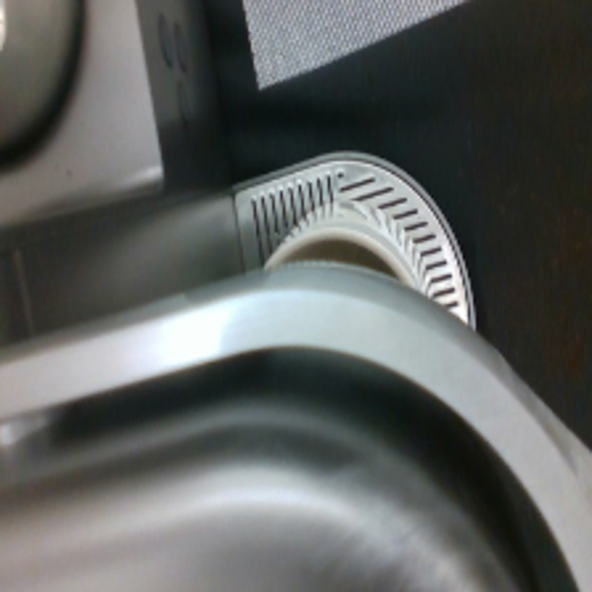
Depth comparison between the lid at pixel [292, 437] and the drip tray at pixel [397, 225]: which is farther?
The drip tray, I'd say.
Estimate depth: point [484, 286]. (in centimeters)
Around 39.2 centimeters.
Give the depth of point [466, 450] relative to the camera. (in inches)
It's 4.5 inches away.
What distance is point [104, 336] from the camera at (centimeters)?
Depth: 11.9 centimeters.
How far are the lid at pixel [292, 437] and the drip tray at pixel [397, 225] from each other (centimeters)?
They're about 27.6 centimeters apart.
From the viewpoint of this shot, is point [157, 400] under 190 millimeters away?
yes
